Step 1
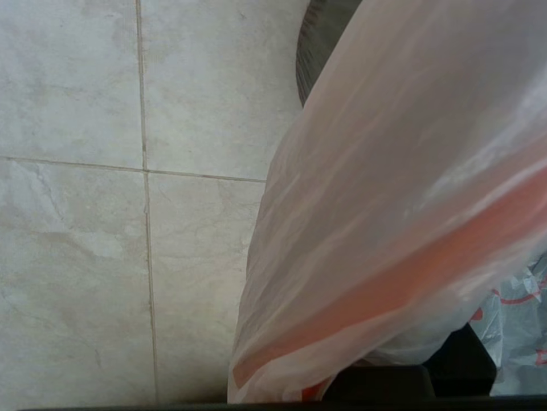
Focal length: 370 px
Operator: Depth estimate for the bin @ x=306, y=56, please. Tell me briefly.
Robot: Looks like 28.9 cm.
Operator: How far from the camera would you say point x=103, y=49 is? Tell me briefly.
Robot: Estimated at 29.3 cm.
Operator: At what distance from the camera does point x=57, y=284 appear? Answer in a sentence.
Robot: Its depth is about 40.8 cm.
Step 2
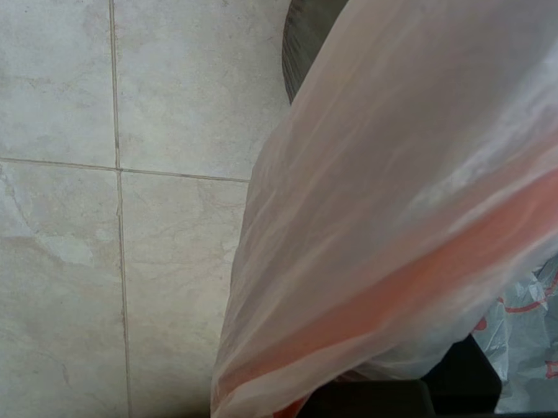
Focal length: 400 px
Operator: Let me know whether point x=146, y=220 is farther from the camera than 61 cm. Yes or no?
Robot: No.
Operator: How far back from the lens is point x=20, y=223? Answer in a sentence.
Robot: Its depth is about 35.6 cm.
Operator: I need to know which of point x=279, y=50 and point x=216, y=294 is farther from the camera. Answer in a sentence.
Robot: I'd go with point x=216, y=294.
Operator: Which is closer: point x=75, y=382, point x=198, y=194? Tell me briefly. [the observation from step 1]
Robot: Looks like point x=198, y=194.
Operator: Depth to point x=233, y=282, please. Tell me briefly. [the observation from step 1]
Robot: 42.0 cm or so.
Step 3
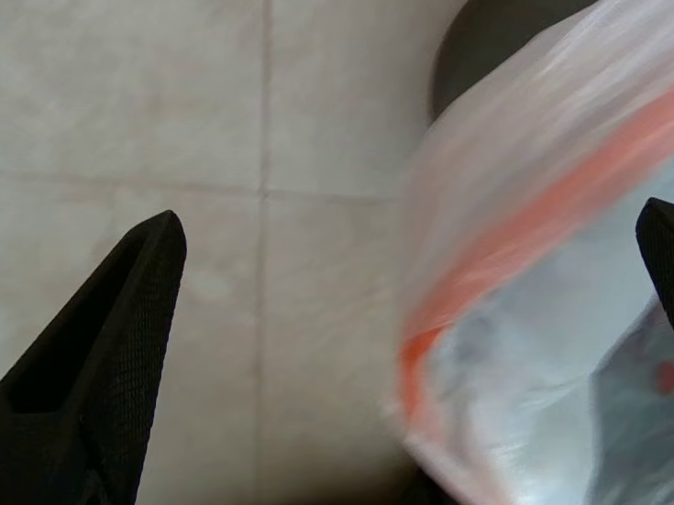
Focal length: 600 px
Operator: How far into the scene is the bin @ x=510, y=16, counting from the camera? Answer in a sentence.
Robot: The camera is 38.5 cm from the bin @ x=510, y=16.
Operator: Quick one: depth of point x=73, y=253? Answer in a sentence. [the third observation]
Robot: The camera is 48.9 cm from point x=73, y=253.
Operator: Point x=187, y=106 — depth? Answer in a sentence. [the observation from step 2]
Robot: It's roughly 31.5 cm from the lens.
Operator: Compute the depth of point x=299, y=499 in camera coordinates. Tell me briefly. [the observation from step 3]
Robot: Maybe 63.5 cm.
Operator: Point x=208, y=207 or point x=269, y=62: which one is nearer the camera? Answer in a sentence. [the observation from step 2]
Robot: I'd say point x=269, y=62.
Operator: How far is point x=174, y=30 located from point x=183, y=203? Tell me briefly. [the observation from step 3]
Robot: 12.7 cm or so.
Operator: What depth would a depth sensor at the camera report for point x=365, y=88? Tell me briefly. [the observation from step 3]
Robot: Somewhere near 41.3 cm.
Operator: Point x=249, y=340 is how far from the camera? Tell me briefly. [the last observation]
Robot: Roughly 52.6 cm from the viewpoint.
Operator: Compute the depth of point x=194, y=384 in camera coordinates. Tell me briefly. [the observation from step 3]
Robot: Depth: 55.5 cm.
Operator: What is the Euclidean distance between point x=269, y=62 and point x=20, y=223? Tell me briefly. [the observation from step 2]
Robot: 25.5 cm or so.
